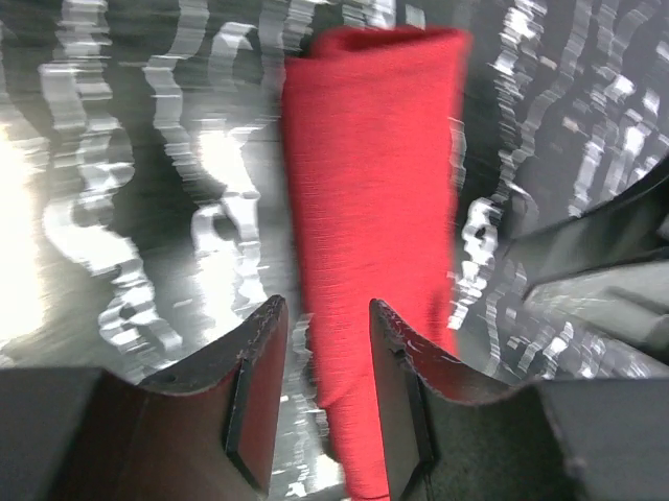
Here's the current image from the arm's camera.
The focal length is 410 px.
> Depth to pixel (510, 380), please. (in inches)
13.3 inches from the camera.
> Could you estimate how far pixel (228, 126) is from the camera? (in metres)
Estimated at 0.175 metres.
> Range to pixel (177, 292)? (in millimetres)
188 millimetres or so.
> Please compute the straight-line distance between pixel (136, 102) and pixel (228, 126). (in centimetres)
Somewhere around 3.6 centimetres.
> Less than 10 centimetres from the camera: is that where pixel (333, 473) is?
no
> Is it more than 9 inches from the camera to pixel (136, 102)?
no
